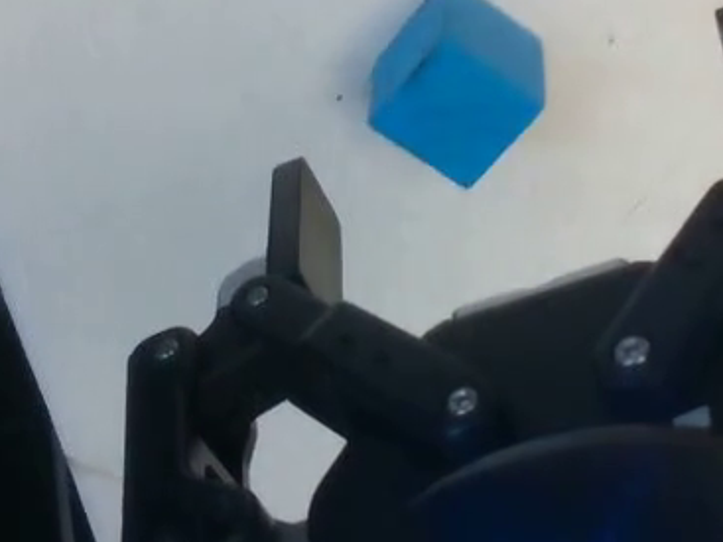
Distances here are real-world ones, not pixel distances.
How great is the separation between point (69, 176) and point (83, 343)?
0.103 m

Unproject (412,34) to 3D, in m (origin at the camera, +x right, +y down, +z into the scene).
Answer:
(0.020, -0.091, 0.462)

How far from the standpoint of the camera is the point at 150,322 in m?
0.599

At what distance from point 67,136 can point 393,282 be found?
0.162 m

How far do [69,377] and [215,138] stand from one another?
17.7 centimetres

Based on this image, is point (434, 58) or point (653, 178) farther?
point (653, 178)

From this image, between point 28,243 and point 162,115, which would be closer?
point 162,115

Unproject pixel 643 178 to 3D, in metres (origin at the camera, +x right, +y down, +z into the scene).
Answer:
(0.121, -0.040, 0.516)

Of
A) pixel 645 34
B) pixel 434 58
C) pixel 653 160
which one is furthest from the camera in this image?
pixel 653 160

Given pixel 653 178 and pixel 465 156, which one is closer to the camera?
pixel 465 156

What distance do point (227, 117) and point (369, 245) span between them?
0.089 meters

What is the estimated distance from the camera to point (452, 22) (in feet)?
1.435

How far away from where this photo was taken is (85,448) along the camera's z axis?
66.2 cm

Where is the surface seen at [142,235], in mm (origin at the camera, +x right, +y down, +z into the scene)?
(-103, -17, 564)

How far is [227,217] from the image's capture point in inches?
21.75

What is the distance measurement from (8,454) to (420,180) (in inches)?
52.08

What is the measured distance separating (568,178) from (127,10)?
19.9 cm

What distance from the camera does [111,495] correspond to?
0.686 meters

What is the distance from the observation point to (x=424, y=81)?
439mm

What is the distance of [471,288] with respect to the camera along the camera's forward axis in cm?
56.3

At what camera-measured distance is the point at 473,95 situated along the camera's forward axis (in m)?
0.441

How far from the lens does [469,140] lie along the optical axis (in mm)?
454

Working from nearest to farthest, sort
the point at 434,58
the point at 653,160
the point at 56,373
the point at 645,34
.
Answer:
the point at 434,58
the point at 645,34
the point at 653,160
the point at 56,373
